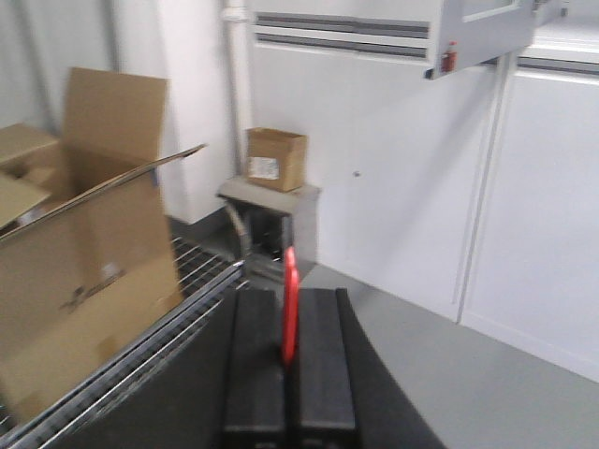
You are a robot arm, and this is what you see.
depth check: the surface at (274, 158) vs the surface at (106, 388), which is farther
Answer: The surface at (274, 158).
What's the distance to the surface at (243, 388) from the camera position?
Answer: 0.08 m.
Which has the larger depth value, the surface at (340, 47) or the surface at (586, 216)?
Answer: The surface at (340, 47).
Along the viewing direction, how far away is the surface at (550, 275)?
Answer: 1.27 m.
